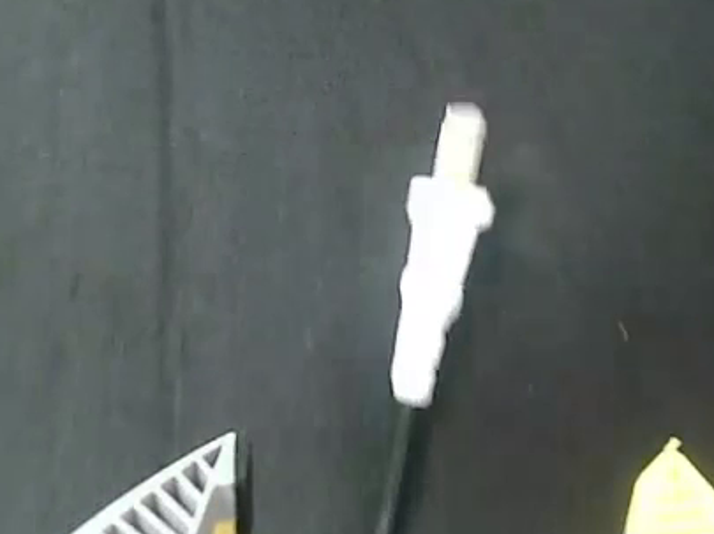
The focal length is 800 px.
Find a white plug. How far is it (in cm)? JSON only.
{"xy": [450, 208], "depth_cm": 14.9}
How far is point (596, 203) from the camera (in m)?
0.165
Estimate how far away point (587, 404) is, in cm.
16.1
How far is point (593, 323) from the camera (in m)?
0.162
